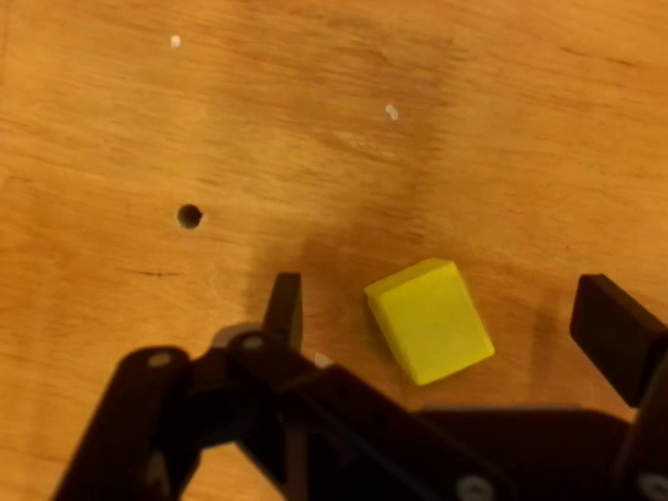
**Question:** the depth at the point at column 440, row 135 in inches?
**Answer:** About 7 inches.

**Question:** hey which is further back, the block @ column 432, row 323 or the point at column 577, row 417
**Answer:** The block @ column 432, row 323.

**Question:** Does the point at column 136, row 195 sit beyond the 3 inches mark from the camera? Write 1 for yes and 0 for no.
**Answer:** 1

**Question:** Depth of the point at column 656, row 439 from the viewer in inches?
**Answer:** About 3 inches.

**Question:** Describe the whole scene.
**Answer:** A black robotic gripper reaches in from the bottom of the view over a wooden surface, with its fingers open on either side of a yellow block. The wood has a visible grain, a small dark hole and a few pale marks.

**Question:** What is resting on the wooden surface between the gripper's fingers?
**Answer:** A yellow block is resting on the wooden surface between the gripper's fingers.

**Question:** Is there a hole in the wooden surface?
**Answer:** Yes, a small round one.

